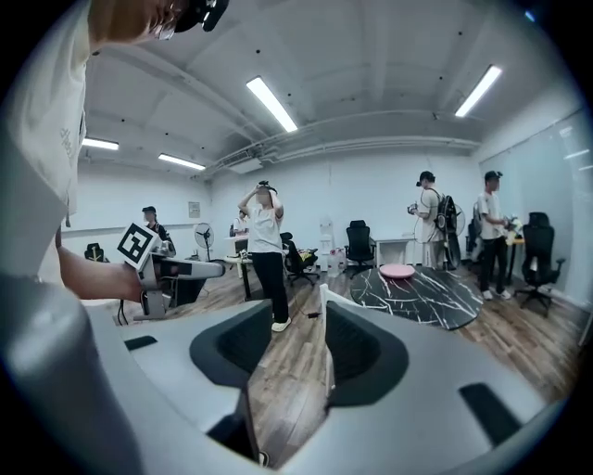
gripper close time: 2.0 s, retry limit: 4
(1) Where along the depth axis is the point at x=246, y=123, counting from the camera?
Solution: 2.53 m
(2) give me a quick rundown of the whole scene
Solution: Fisheye view of a bright white room with wood-look flooring and strip lights on the ceiling. Several people in caps or headgear are standing around, with office chairs and desks along the walls. Grey gripper jaws with black pads fill the bottom of the frame, and someone's arm is close up on the left.
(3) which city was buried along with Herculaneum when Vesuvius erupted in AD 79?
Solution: Pompeii was buried in that eruption too.
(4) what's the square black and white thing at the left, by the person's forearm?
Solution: a fiducial marker tag
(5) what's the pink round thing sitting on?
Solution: the black marble-patterned round table
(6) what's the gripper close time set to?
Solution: 2.0 s
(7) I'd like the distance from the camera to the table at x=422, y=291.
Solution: 0.58 m
